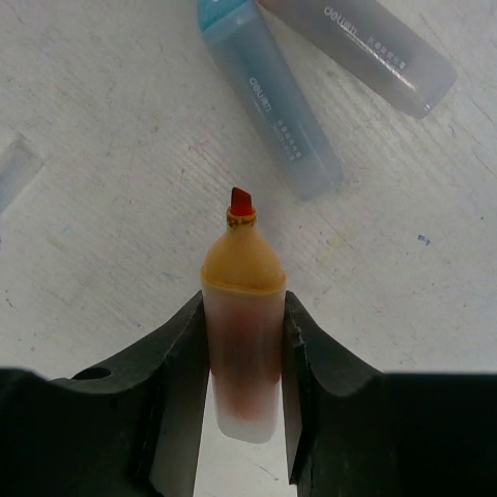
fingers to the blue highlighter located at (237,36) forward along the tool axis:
7.4 centimeters
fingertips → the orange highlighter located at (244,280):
3.4 centimeters
